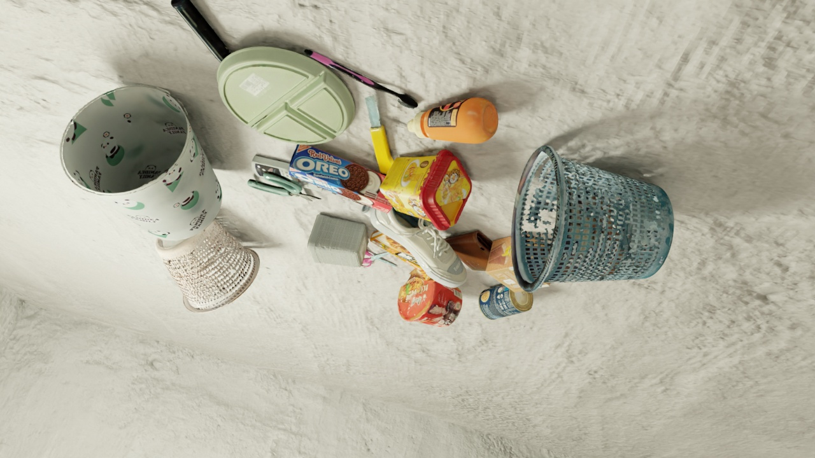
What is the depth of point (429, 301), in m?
1.360
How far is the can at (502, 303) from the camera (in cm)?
135.8
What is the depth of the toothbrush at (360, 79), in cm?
89.0
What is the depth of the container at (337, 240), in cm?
131.9
